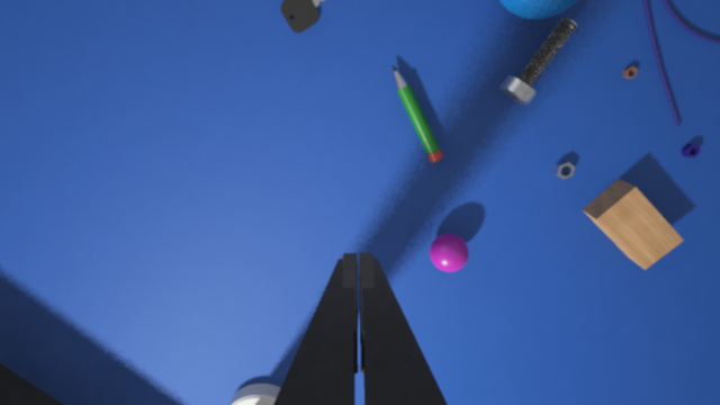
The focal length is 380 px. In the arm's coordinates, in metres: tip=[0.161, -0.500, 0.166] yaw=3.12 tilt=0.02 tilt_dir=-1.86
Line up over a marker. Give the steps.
Marker: pixel (417, 117)
Going straight down, the gripper lands at: (354, 135)
Gap right in the picture: about 0.059 m
Gap up in the picture: about 0.018 m
Picture right, in the arm's axes = (cos(yaw), sin(yaw)) = (cos(3.12), sin(3.12)) = (-1.000, 0.022)
Picture up, in the arm's axes = (-sin(yaw), cos(yaw)) = (-0.022, -1.000)
Move = gap right * picture right + gap up * picture up = 0.059 * (-1.000, 0.022) + 0.018 * (-0.022, -1.000) = (-0.059, -0.017) m
Goal = tip + move = (0.161, -0.500) + (-0.059, -0.017) = (0.102, -0.517) m
Length of the move = sqrt((-0.059)^2 + (-0.017)^2) = 0.061 m
Lined up to begin with (within 0.02 m)? 0.061 >= 0.02, so no
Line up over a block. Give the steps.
Block: pixel (632, 223)
Going straight down, the gripper lands at: (354, 135)
Gap right in the picture: about 0.279 m
Gap up in the picture: about -0.089 m
Picture right, in the arm's axes = (cos(yaw), sin(yaw)) = (cos(3.12), sin(3.12)) = (-1.000, 0.022)
Picture up, in the arm's axes = (-sin(yaw), cos(yaw)) = (-0.022, -1.000)
Move = gap right * picture right + gap up * picture up = 0.279 * (-1.000, 0.022) + (-0.089) * (-0.022, -1.000) = (-0.277, 0.095) m
Goal = tip + move = (0.161, -0.500) + (-0.277, 0.095) = (-0.116, -0.405) m
Length of the move = sqrt((-0.277)^2 + 0.095^2) = 0.293 m
Lined up to begin with (within 0.02 m)? 0.293 >= 0.02, so no
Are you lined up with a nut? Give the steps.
Nut: pixel (567, 172)
Going straight down, the gripper lands at: (354, 135)
Gap right in the picture: about 0.215 m
Gap up in the picture: about -0.040 m
Picture right, in the arm's axes = (cos(yaw), sin(yaw)) = (cos(3.12), sin(3.12)) = (-1.000, 0.022)
Picture up, in the arm's axes = (-sin(yaw), cos(yaw)) = (-0.022, -1.000)
Move = gap right * picture right + gap up * picture up = 0.215 * (-1.000, 0.022) + (-0.040) * (-0.022, -1.000) = (-0.214, 0.045) m
Goal = tip + move = (0.161, -0.500) + (-0.214, 0.045) = (-0.053, -0.455) m
Length of the move = sqrt((-0.214)^2 + 0.045^2) = 0.219 m
Lined up (within 0.02 m)? 0.219 >= 0.02, so no
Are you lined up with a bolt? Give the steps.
Bolt: pixel (538, 63)
Going straight down, the gripper lands at: (354, 135)
Gap right in the picture: about 0.161 m
Gap up in the picture: about 0.064 m
Picture right, in the arm's axes = (cos(yaw), sin(yaw)) = (cos(3.12), sin(3.12)) = (-1.000, 0.022)
Picture up, in the arm's axes = (-sin(yaw), cos(yaw)) = (-0.022, -1.000)
Move = gap right * picture right + gap up * picture up = 0.161 * (-1.000, 0.022) + 0.064 * (-0.022, -1.000) = (-0.162, -0.060) m
Goal = tip + move = (0.161, -0.500) + (-0.162, -0.060) = (-0.001, -0.560) m
Length of the move = sqrt((-0.162)^2 + (-0.060)^2) = 0.173 m
Lined up (within 0.02 m)? 0.173 >= 0.02, so no
